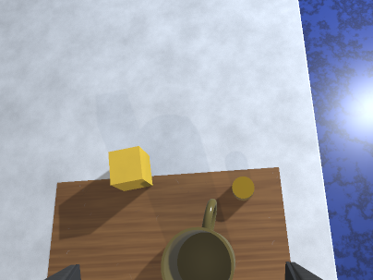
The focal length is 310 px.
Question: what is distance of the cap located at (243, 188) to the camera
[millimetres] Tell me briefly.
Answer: The cap located at (243, 188) sits 409 mm from the camera.

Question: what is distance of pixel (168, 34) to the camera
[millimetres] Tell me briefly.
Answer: Pixel (168, 34) sits 530 mm from the camera.

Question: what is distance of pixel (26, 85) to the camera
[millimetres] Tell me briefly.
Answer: Pixel (26, 85) sits 543 mm from the camera.

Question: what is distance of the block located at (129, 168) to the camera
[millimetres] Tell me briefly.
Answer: The block located at (129, 168) sits 413 mm from the camera.

